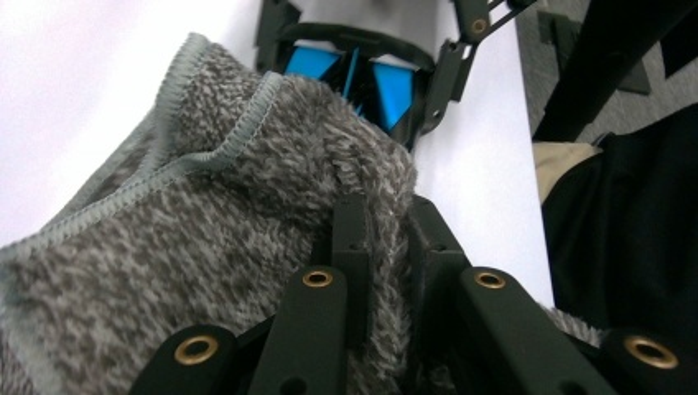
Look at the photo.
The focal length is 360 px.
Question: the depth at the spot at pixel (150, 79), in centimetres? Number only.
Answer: 17.4

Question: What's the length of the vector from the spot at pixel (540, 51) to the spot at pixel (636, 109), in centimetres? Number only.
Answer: 33.3

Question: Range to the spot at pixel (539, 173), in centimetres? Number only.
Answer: 29.4

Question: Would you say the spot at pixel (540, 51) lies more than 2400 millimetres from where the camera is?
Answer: no

